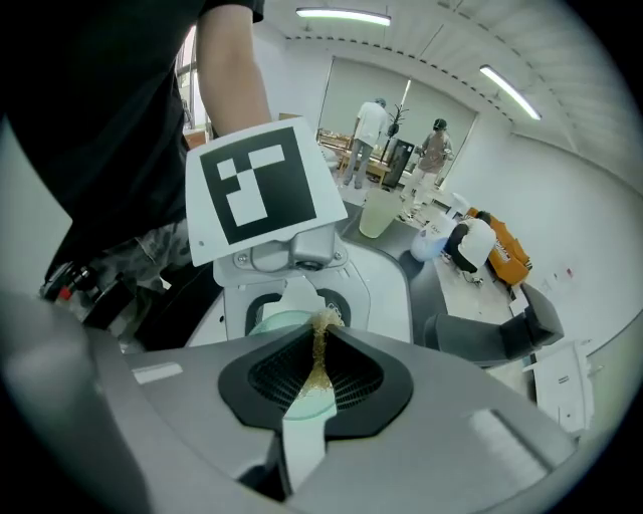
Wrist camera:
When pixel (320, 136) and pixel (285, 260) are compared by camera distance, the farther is pixel (320, 136).
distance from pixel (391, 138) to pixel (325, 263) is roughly 3.810 meters
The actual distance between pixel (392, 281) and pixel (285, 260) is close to 0.257 meters.
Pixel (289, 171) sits 0.091 meters from the camera.
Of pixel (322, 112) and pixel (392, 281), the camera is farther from pixel (322, 112).
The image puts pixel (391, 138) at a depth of 2.645 meters.
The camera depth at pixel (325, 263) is 0.106 meters.
